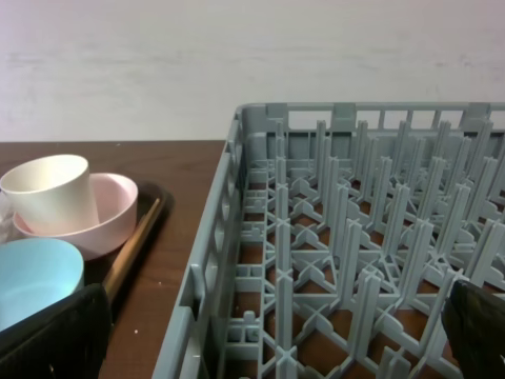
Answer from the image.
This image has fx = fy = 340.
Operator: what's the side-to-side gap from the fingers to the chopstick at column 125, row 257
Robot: 14.2 centimeters left
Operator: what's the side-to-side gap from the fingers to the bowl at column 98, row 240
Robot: 16.8 centimeters left
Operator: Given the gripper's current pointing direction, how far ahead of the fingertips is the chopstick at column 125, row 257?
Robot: 19.8 centimeters
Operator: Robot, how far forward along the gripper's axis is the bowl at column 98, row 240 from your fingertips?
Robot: 20.4 centimeters
